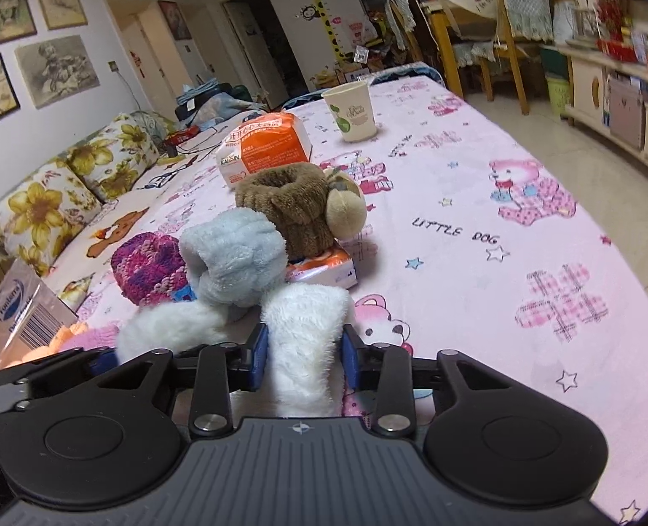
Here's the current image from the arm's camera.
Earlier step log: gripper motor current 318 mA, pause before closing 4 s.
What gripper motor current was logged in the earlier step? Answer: The logged gripper motor current was 318 mA.
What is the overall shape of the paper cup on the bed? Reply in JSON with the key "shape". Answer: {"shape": "tapered cylinder"}
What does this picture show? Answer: A black gripper reaches over a bed with a pink-and-white bear-print sheet, where several fluffy items, orange-and-white packs and a paper cup are gathered, with flowered cushions against the wall.
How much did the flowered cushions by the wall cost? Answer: The photo can't tell me what the cushions cost.
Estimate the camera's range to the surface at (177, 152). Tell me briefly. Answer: I'd estimate 136.0 cm.
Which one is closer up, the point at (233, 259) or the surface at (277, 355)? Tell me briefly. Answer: That's the surface at (277, 355).
